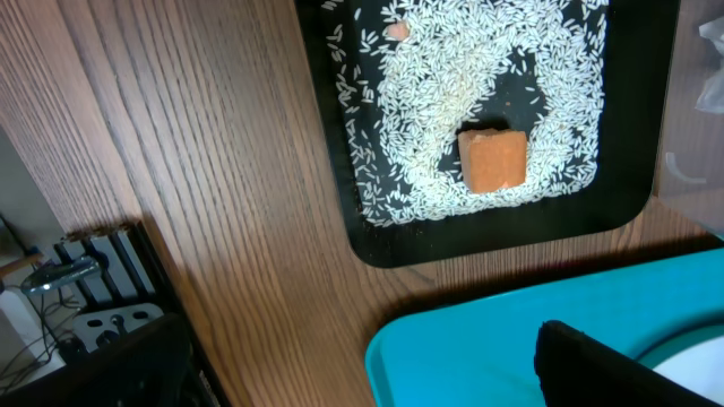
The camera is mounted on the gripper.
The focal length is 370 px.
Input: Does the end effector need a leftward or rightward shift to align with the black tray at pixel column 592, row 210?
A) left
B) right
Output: B) right
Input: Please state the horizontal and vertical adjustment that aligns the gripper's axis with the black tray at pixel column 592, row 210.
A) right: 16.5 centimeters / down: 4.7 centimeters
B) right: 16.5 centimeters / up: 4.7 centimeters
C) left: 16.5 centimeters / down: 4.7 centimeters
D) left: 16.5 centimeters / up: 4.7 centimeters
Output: A) right: 16.5 centimeters / down: 4.7 centimeters
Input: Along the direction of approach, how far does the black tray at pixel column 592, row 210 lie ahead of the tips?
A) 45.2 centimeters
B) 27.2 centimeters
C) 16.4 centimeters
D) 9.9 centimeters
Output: C) 16.4 centimeters
